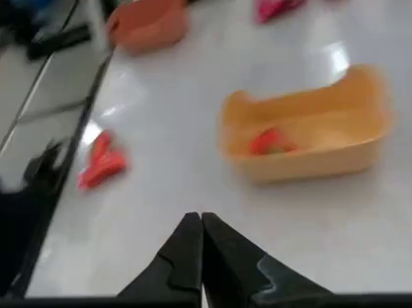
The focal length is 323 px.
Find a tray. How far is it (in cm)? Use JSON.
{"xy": [306, 122], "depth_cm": 36.9}
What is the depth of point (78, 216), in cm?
44.6
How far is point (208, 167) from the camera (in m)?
0.400
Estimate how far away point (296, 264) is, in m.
0.295
